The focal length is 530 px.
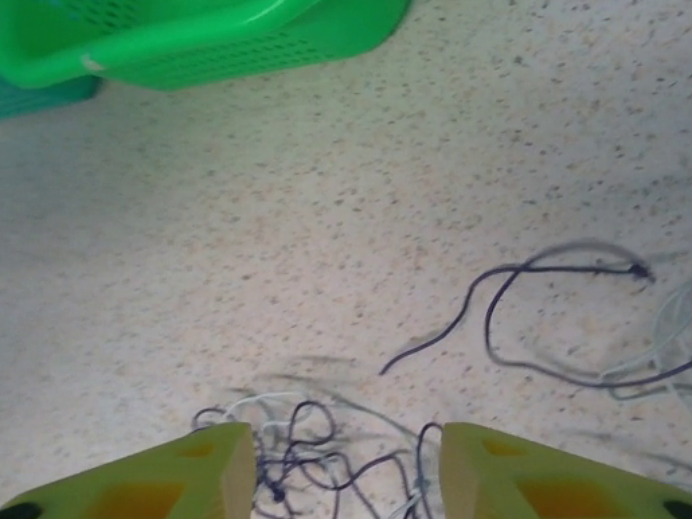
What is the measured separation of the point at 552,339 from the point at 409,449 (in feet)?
0.27

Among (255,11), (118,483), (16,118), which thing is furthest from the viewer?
(16,118)

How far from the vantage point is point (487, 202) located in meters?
0.24

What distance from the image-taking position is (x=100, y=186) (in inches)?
14.94

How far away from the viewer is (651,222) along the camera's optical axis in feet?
0.68

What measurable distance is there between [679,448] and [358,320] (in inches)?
5.54

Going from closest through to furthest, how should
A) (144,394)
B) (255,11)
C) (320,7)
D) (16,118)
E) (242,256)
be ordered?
(255,11)
(320,7)
(242,256)
(144,394)
(16,118)

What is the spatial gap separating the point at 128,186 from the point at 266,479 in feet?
0.72

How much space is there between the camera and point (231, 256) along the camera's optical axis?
1.012 ft

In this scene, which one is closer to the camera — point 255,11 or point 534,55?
point 255,11

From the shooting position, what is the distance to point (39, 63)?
26.3 cm

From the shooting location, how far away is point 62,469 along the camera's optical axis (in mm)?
354

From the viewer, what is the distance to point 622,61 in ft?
0.72

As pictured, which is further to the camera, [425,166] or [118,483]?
[425,166]

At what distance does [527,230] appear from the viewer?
0.754 ft

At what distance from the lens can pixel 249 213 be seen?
0.31 metres

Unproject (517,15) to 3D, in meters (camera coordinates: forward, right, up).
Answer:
(0.245, 0.081, 0.115)

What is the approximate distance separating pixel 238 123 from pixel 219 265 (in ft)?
0.29

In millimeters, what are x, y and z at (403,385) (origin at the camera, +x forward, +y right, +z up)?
(247, 27, -59)

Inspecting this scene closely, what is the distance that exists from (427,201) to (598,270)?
0.08 meters

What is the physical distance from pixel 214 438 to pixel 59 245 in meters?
0.37

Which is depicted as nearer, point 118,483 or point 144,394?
point 118,483

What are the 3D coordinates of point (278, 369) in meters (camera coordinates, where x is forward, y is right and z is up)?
(0.281, -0.036, -0.058)
